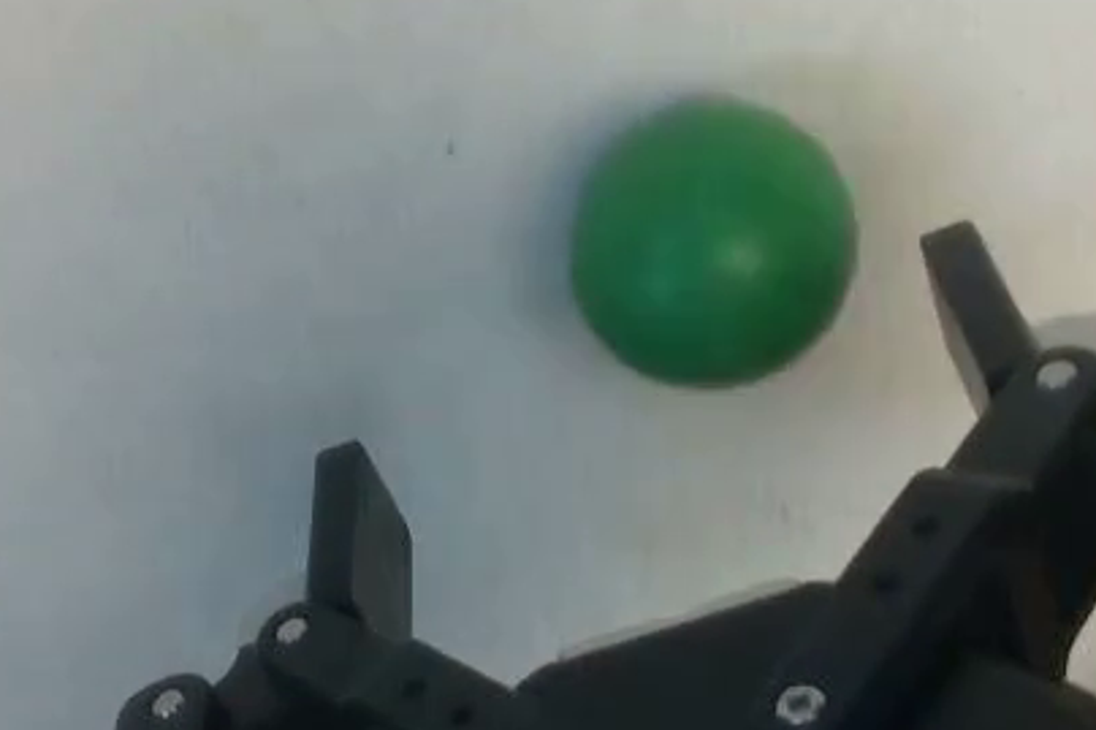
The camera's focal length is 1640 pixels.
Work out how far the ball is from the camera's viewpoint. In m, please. About 0.236 m
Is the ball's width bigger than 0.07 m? No
